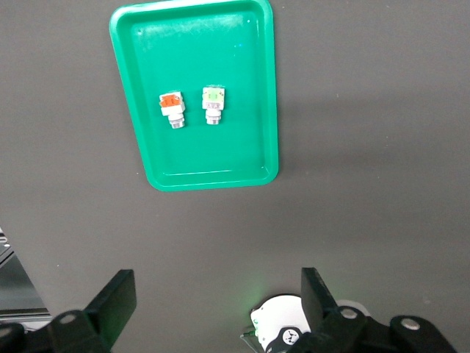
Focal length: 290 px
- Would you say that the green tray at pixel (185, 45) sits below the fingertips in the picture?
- No.
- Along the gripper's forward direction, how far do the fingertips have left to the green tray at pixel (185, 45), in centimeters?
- It's 35.2 cm.
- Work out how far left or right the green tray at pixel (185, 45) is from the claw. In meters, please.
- 0.080 m left or so.
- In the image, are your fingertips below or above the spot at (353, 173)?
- In the image, the fingertips are below the spot at (353, 173).
